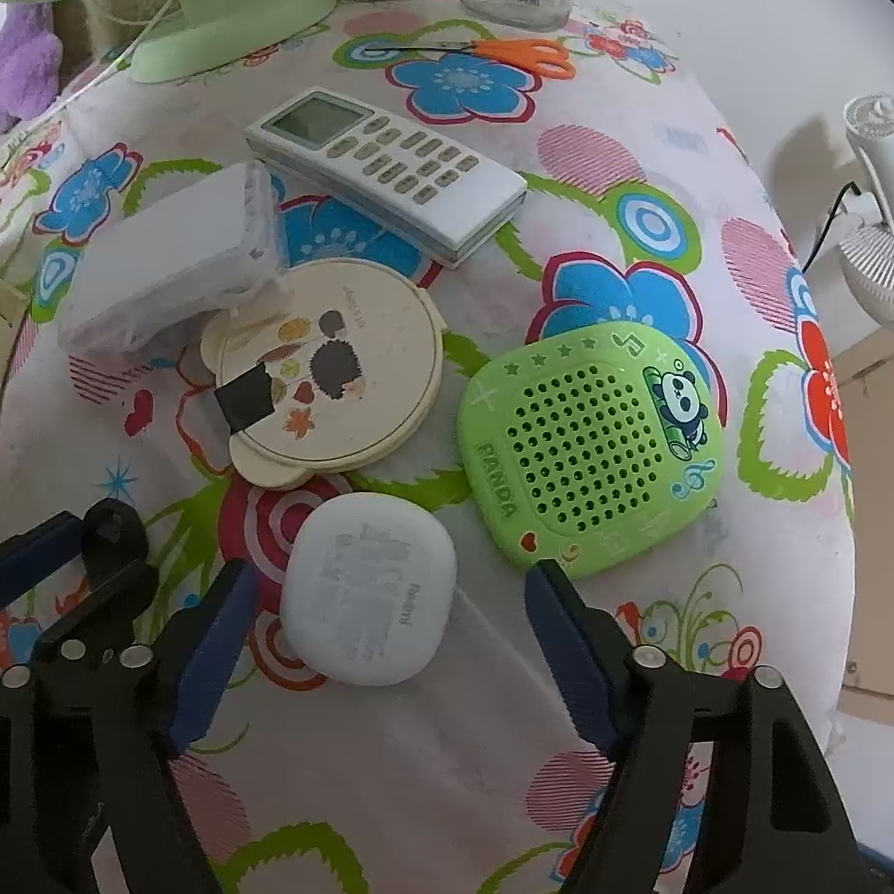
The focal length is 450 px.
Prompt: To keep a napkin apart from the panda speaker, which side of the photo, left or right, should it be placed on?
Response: Left

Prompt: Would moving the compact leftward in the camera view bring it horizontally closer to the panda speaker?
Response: No

